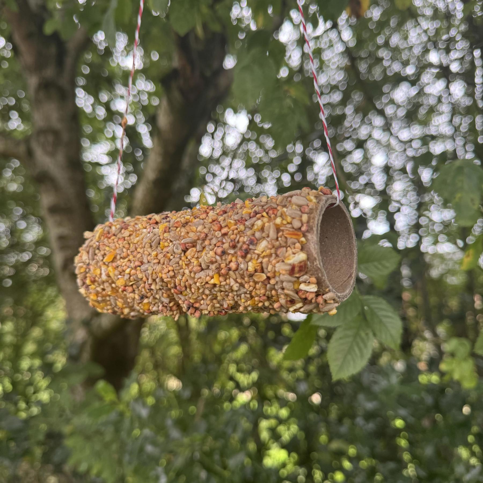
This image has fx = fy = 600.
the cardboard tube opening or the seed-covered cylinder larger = The seed-covered cylinder
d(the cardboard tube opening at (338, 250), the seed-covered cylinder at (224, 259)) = 5.0 cm
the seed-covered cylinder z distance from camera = 24.5 cm
